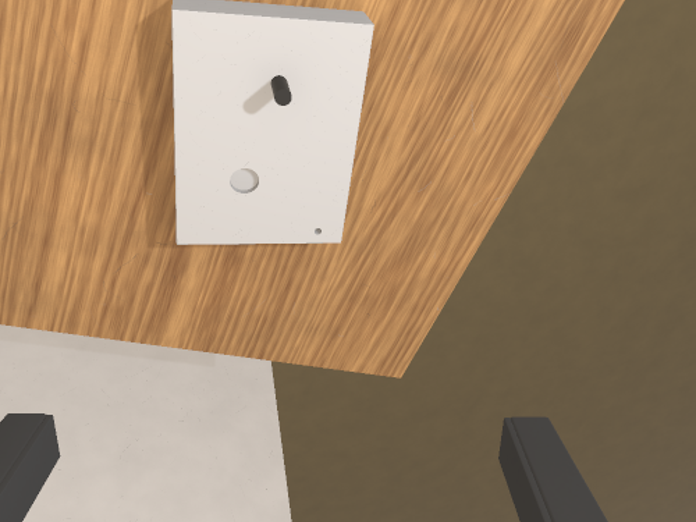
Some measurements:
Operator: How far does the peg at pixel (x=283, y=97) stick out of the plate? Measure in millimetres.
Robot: 21
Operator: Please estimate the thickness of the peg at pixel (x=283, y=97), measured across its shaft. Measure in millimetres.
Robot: 10
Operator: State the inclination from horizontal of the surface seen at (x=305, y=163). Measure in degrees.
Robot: 0
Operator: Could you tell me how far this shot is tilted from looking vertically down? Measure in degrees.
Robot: 40
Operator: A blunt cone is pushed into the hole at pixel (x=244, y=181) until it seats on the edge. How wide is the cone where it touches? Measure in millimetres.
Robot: 18
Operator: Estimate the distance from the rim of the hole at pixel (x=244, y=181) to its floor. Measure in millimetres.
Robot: 4
